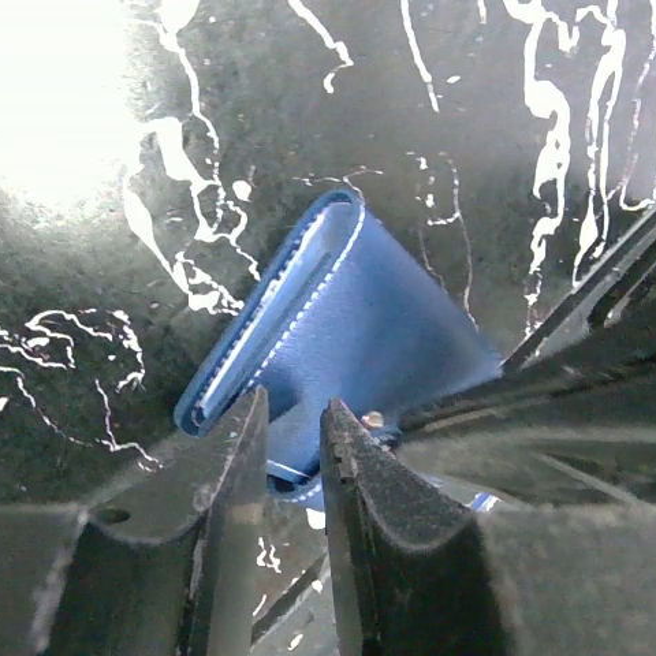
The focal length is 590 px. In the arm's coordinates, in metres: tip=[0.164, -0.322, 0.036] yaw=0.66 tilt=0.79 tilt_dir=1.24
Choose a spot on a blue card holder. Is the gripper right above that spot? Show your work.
Blue card holder: pixel (350, 331)
Going straight down, the gripper lands at: (265, 388)
Error right in the picture: about 0.027 m
Error up in the picture: about 0.010 m
Picture right, in the arm's axes = (cos(yaw), sin(yaw)) = (cos(0.66), sin(0.66)) = (0.790, 0.613)
Picture up, in the arm's axes = (-sin(yaw), cos(yaw)) = (-0.613, 0.790)
Move = error right * picture right + error up * picture up = 0.027 * (0.790, 0.613) + 0.010 * (-0.613, 0.790) = (0.015, 0.024) m
New position = tip + move = (0.164, -0.322) + (0.015, 0.024) = (0.179, -0.298) m
Length of the move = sqrt(0.015^2 + 0.024^2) = 0.028 m
Lined up (within 0.02 m)? 0.028 >= 0.02, so no
